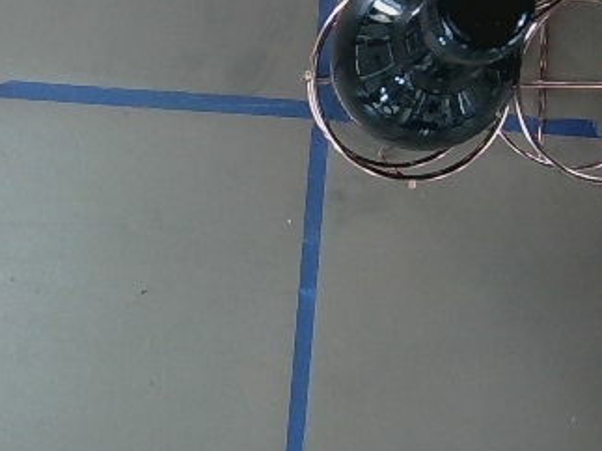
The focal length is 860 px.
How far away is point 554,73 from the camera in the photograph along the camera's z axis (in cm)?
47.1

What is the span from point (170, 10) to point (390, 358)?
0.23m

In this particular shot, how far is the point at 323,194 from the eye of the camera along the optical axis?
48.4 centimetres

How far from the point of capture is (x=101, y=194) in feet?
1.59

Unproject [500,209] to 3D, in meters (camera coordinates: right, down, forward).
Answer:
(0.112, -0.009, 0.484)

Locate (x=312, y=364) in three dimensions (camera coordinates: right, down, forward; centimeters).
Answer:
(0.6, 7.9, 50.0)

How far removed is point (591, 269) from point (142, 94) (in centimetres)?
27.1

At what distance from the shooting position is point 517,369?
50.0 cm

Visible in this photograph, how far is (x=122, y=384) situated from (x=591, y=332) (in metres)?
0.27

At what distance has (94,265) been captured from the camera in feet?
1.61

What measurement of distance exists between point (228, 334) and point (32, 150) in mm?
151

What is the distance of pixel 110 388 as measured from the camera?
504 mm

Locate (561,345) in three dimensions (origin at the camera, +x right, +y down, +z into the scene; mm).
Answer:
(149, 68, 497)

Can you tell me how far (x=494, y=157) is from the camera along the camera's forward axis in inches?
18.87

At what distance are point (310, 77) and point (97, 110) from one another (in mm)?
123

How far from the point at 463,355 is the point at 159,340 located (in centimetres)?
17.3

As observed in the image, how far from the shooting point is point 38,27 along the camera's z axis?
46.9 centimetres

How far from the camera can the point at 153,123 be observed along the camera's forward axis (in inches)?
18.80
